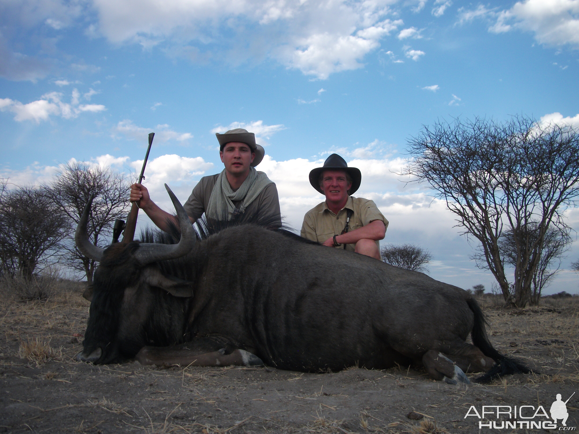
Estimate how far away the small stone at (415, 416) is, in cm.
218.0
